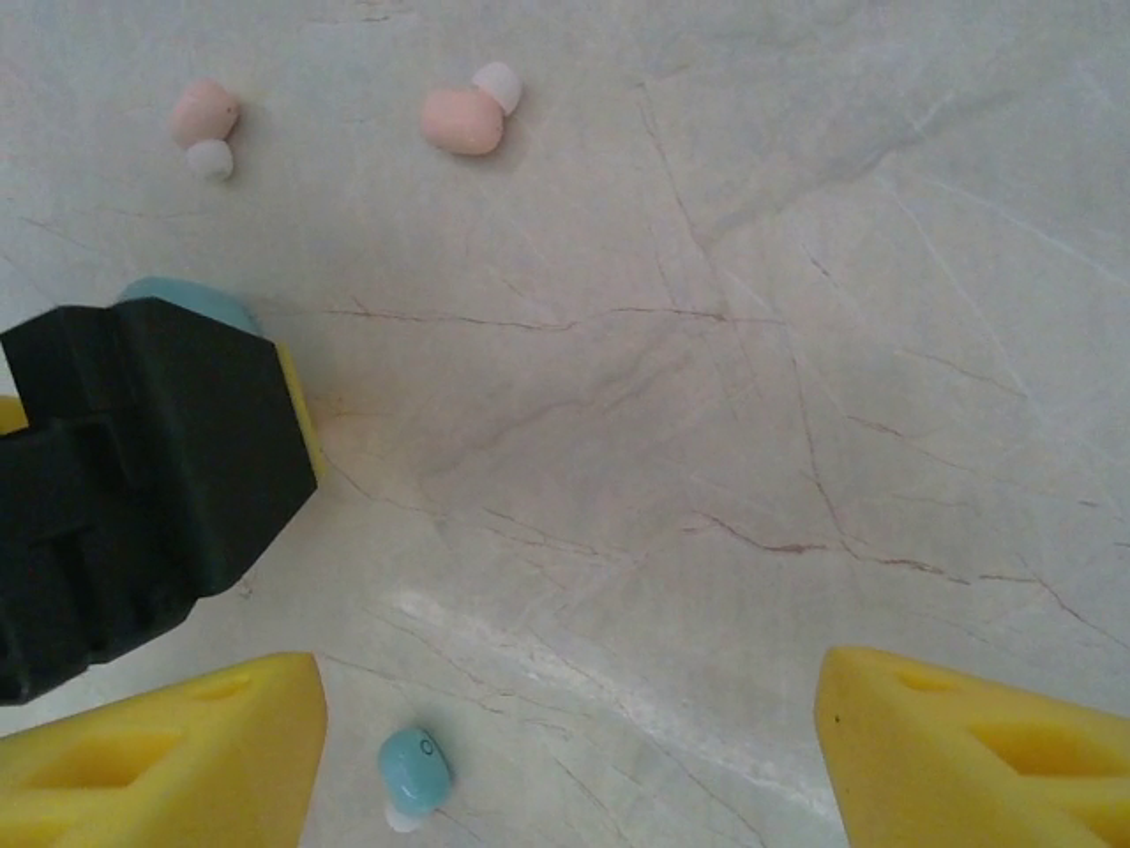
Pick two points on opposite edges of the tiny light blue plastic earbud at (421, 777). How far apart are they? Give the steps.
Real size ≈ 1.8 cm
Edge pixels: (384, 783), (452, 773)
Size in pixels = √((452 - 384)² + (783 - 773)²) = 69 px
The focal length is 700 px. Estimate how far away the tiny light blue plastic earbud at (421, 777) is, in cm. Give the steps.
Depth = focal length · real size / size in pixels = 700 · 1.8 / 69 = 18.3 cm
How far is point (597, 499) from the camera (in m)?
0.169
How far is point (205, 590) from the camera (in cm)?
13.8
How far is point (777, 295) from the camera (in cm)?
15.2
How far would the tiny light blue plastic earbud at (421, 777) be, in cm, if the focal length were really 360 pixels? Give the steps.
Depth = focal length · real size / size in pixels = 360 · 1.8 / 69 = 9.4 cm
